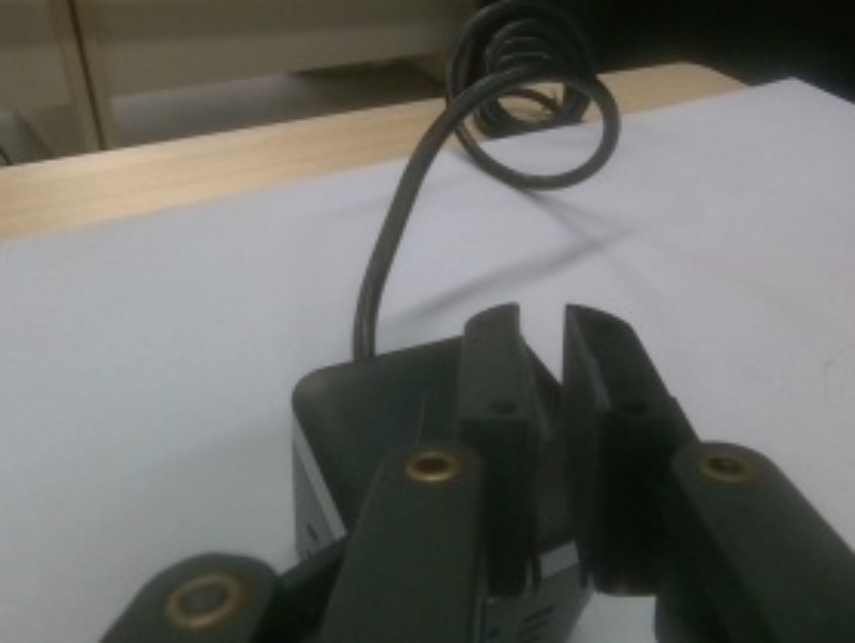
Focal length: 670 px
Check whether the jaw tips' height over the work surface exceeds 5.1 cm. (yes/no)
Yes
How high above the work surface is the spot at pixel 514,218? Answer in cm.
0.0 cm
